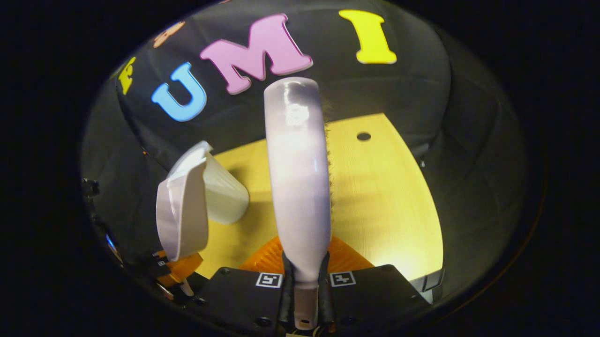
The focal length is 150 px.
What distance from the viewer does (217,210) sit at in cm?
31.7

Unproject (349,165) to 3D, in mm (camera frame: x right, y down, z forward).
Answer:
(124, -20, 371)

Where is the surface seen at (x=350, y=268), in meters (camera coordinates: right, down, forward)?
(0.032, 0.069, 0.073)

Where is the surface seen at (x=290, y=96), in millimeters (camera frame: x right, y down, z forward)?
(-7, -54, 83)

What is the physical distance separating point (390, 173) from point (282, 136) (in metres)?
0.32

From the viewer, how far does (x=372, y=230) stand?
253 mm

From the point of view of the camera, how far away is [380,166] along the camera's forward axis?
1.101 feet

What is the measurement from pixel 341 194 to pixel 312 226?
0.26 meters

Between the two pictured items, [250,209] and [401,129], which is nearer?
[250,209]

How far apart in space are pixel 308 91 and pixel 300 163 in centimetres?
5.4

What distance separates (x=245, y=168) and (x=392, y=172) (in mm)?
462

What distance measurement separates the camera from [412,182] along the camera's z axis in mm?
280

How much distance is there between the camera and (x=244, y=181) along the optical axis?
1.545 feet

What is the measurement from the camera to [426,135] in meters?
0.59

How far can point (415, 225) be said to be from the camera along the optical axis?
0.22m

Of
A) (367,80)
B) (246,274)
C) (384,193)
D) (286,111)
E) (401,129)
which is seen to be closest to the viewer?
(246,274)

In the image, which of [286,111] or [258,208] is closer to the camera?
[286,111]

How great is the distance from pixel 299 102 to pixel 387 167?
1.069 ft

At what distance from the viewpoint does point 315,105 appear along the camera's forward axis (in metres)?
0.09

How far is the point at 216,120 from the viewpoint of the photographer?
1.748ft

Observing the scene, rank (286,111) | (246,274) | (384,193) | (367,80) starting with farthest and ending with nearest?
(367,80) → (384,193) → (286,111) → (246,274)

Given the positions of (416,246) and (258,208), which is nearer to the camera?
(416,246)

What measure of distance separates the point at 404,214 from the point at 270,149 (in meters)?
0.30
